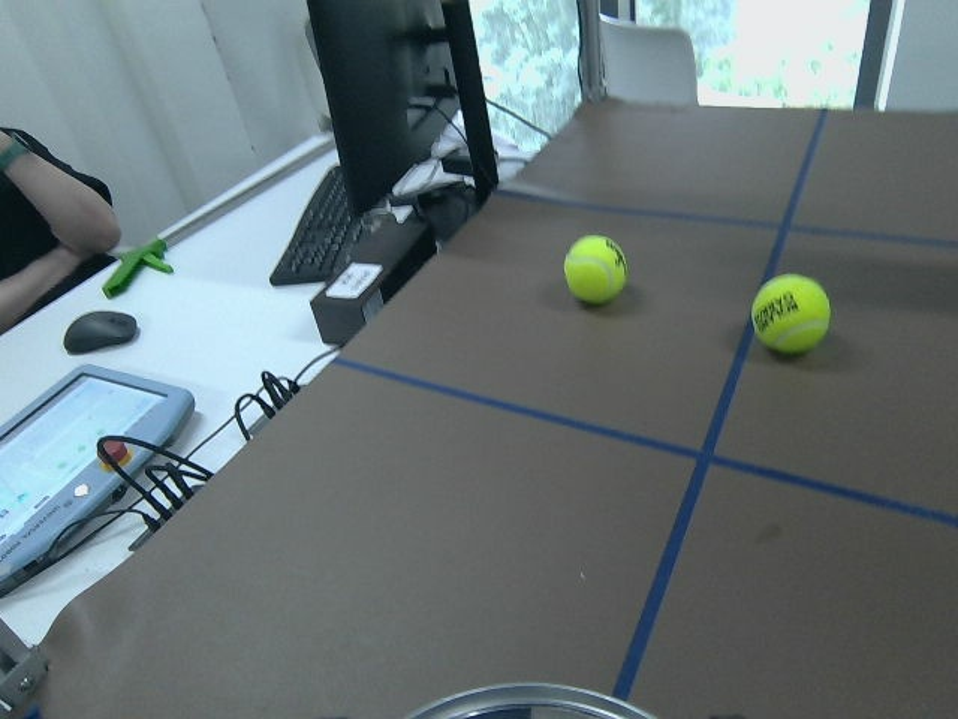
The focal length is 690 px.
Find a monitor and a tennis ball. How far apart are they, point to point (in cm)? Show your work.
Monitor: pixel (397, 59), depth ≈ 92.4 cm
Tennis ball: pixel (789, 307), depth ≈ 68.3 cm
Difference across the image ≈ 54.2 cm
Depth difference = 92.4 − 68.3 = 24.1 cm
Straight-line distance = √(difference across the image² + depth difference²) = √(54.2² + 24.1²) = 59.3 cm
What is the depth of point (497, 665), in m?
0.486
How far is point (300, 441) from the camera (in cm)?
72.5
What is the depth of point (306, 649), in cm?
51.0
